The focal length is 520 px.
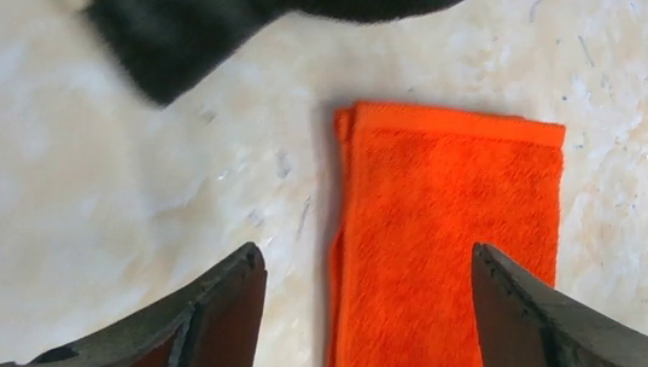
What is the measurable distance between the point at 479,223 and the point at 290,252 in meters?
0.10

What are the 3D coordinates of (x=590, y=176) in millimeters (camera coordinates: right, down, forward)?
(177, -4, 332)

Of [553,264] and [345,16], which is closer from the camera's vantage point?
[345,16]

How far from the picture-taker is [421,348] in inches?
9.59

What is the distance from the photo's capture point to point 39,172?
0.18m

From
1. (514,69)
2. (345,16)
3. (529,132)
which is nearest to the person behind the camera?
(345,16)

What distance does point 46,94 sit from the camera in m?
0.18

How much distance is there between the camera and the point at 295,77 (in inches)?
8.91

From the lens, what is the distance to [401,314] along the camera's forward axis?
0.24 meters

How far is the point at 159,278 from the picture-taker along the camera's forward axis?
0.662 ft

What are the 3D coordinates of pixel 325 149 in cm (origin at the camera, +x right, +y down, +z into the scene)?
(0.1, -1.5, 23.5)

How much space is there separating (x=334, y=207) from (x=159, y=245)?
7.7 cm

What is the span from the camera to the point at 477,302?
0.457 feet

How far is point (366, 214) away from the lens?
0.756 ft

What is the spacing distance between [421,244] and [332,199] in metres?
0.05

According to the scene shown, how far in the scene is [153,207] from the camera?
0.656 ft

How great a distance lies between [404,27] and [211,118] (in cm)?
10.8

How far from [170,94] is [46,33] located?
1.71 inches

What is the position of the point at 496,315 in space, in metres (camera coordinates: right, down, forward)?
(0.040, 0.031, 0.117)

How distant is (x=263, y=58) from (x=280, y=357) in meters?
0.13

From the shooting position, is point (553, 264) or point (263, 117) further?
point (553, 264)

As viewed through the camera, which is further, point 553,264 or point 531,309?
point 553,264

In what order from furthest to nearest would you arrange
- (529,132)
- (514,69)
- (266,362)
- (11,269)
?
(514,69)
(529,132)
(266,362)
(11,269)
